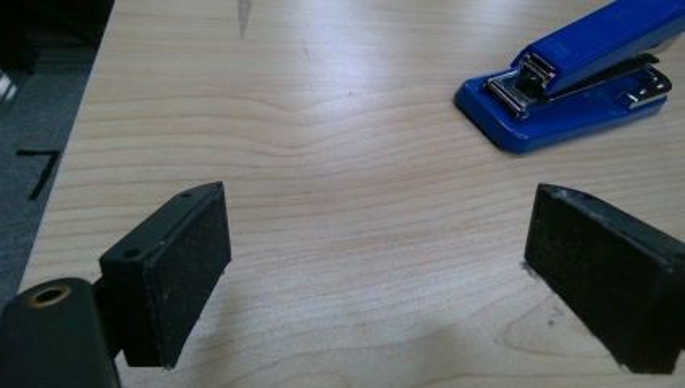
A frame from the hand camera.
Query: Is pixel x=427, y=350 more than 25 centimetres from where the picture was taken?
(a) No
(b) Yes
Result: (a)
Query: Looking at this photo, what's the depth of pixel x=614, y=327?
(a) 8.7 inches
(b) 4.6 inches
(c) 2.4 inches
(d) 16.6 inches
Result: (c)
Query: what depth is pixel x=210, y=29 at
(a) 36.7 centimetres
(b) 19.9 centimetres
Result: (b)
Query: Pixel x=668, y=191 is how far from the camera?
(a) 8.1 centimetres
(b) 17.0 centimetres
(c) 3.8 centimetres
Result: (b)
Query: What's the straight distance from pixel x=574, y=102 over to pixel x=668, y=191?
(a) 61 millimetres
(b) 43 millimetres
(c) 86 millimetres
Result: (a)
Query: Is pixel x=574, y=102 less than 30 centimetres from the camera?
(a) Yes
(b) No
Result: (a)
